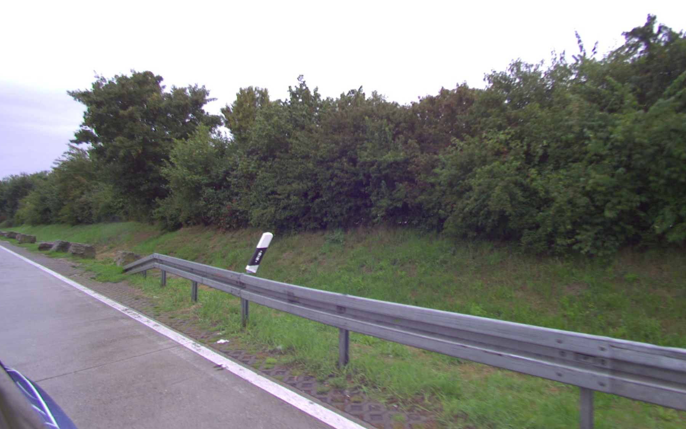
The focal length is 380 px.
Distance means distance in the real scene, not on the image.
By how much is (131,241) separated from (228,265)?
11.2 m

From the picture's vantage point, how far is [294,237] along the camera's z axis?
437 inches

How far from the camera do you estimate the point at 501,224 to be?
269 inches

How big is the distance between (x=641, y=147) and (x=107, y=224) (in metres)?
30.5

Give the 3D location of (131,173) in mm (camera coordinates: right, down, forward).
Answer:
(-11443, -2193, 20515)

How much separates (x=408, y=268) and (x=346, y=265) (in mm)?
1530

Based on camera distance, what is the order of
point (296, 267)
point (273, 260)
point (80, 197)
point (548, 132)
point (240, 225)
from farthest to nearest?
point (80, 197), point (240, 225), point (273, 260), point (296, 267), point (548, 132)

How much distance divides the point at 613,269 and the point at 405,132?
5.04 meters

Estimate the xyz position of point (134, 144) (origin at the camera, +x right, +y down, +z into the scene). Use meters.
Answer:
(-10.44, -3.39, 18.90)

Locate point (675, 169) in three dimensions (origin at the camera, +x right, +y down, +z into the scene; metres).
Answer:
(4.38, -0.58, 5.01)

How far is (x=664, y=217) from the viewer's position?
5.17 meters

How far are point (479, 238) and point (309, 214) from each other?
520cm

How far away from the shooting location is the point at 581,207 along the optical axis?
5499mm

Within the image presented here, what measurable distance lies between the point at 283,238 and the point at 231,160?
5.03m

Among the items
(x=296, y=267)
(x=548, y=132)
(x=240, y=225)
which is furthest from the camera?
(x=240, y=225)

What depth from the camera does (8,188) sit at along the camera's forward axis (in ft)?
238

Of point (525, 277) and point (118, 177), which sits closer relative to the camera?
point (525, 277)

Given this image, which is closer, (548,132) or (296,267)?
(548,132)

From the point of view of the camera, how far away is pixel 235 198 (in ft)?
48.1

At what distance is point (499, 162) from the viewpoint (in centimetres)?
652

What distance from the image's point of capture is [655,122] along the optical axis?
194 inches

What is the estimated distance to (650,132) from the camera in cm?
481

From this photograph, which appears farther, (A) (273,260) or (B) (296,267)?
(A) (273,260)
